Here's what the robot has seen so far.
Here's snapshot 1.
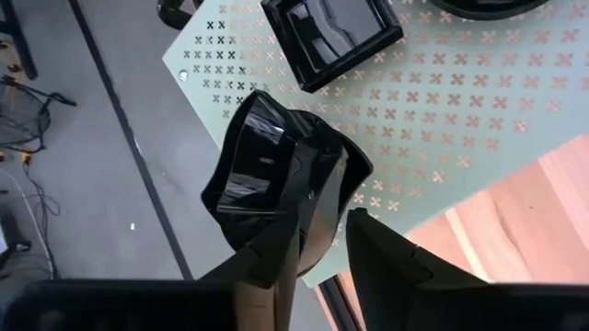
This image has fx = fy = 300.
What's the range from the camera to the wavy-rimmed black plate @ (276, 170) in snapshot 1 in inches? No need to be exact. 7 inches
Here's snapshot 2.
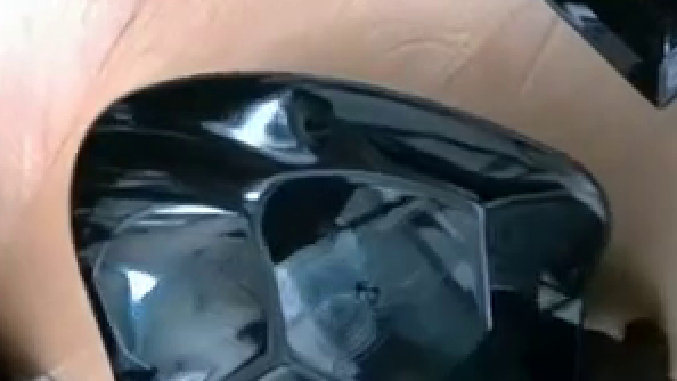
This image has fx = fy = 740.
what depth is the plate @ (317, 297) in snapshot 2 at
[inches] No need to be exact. 4 inches
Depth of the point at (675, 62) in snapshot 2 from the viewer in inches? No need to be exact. 3 inches
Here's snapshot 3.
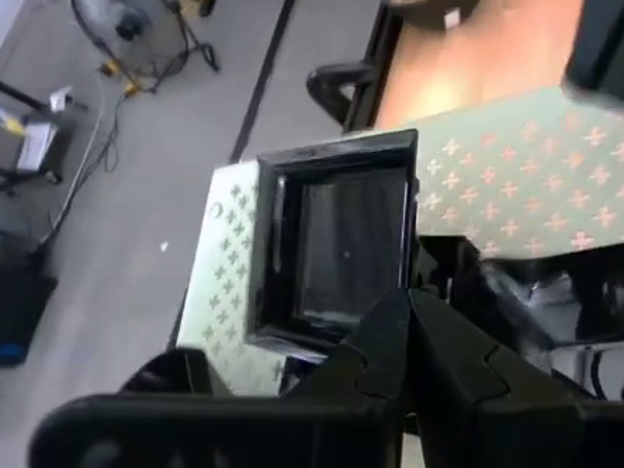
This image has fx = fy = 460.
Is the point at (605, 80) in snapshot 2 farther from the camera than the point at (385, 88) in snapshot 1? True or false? false
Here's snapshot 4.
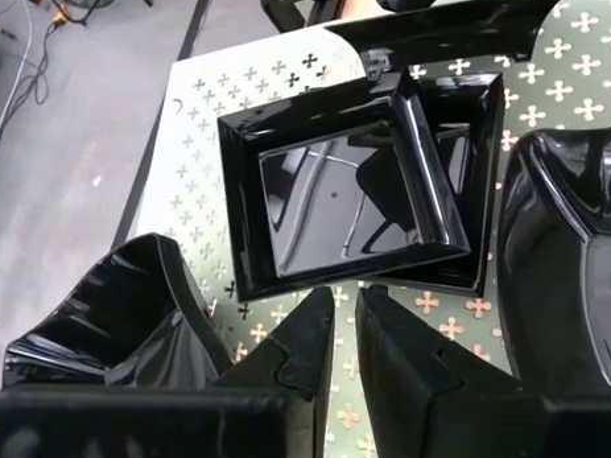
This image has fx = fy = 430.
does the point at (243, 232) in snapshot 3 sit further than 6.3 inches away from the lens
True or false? true
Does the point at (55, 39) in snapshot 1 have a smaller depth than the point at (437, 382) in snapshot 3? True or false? false
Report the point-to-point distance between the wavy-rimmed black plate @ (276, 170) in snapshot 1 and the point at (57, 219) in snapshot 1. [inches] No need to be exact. 108 inches
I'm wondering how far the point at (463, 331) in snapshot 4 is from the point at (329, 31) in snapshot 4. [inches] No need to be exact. 6 inches
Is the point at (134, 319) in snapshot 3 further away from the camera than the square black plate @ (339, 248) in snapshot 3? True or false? true
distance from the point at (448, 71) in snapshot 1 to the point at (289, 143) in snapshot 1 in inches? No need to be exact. 4 inches
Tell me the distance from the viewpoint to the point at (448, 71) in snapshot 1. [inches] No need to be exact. 7 inches
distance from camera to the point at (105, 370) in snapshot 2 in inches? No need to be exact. 8 inches
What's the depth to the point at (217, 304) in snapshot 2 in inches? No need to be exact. 4 inches
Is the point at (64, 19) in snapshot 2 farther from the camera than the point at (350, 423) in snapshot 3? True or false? true
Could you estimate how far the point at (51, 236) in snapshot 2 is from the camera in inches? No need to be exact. 7 inches
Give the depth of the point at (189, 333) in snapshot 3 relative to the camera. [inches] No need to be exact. 10 inches
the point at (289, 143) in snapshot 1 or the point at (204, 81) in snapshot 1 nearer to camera the point at (289, 143) in snapshot 1
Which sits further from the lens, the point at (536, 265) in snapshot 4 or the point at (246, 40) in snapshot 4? the point at (246, 40) in snapshot 4
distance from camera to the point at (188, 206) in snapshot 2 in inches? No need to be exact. 4 inches
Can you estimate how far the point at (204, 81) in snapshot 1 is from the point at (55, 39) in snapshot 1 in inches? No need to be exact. 98 inches
